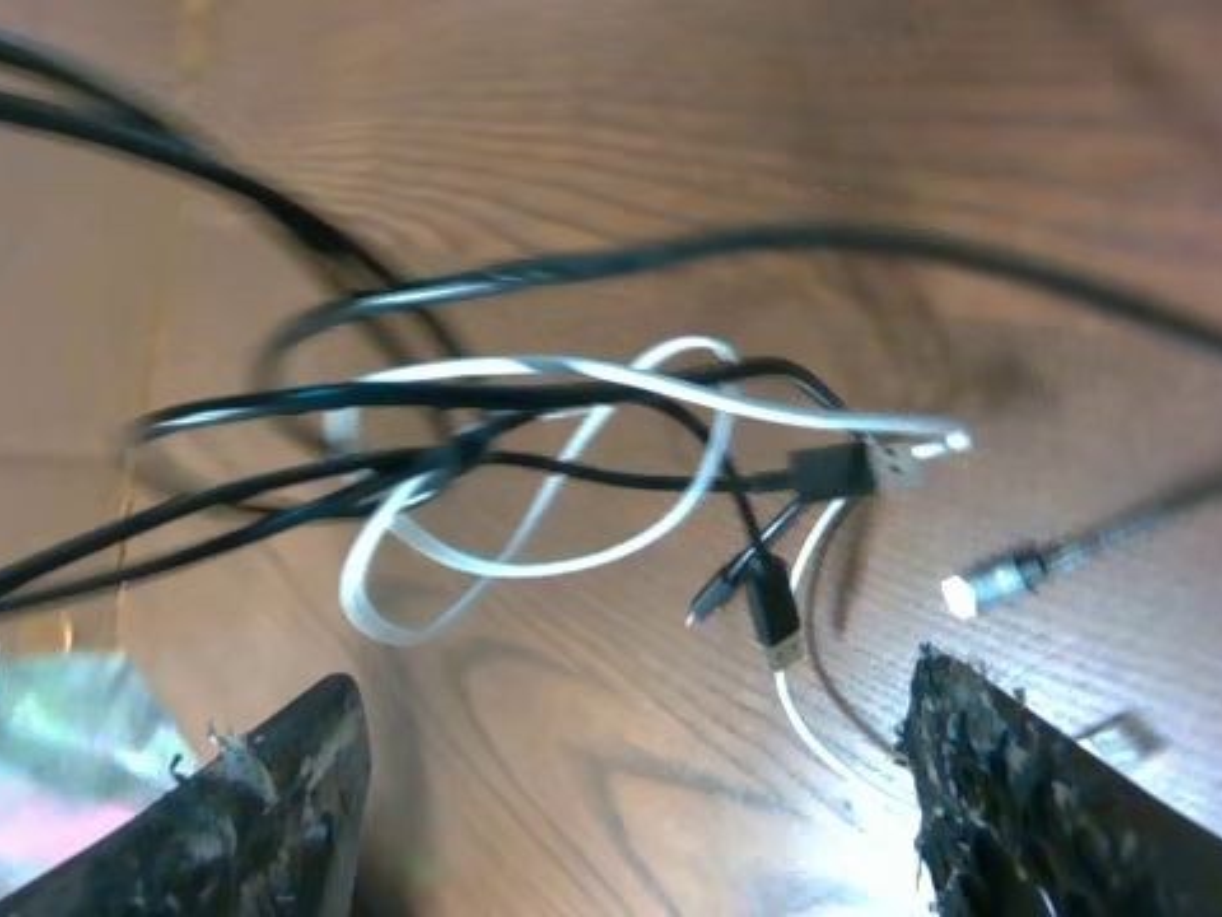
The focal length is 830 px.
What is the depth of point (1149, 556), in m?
0.222
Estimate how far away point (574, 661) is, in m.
0.378
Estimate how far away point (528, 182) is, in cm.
41.9
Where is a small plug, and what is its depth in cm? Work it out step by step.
Pixel: (1006, 574)
Opposite edges: (947, 603), (1049, 556)
Size in the image = sqrt((1049 - 947)^2 + (603 - 556)^2) = 112 px
Physical size: about 3.3 cm
Depth = focal length * physical size / size in the image = 830 * 3.3 / 112 = 24.5 cm
